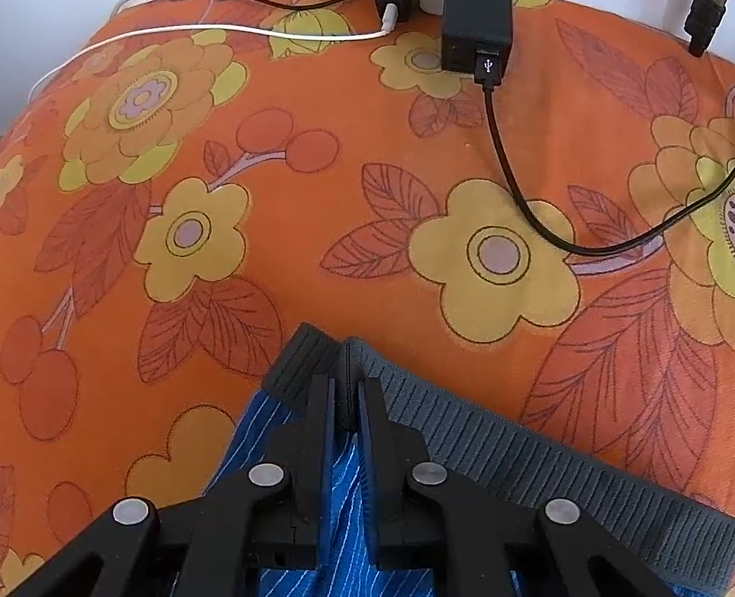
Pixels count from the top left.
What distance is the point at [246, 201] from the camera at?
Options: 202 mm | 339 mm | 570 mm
202 mm
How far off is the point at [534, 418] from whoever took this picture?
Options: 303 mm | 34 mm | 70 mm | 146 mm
146 mm
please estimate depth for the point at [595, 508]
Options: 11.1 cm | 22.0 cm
11.1 cm
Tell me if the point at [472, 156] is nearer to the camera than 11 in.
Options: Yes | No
Yes
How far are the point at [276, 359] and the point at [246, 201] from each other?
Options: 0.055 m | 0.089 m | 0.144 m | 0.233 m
0.089 m
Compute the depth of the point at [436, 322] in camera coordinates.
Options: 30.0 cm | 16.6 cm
16.6 cm
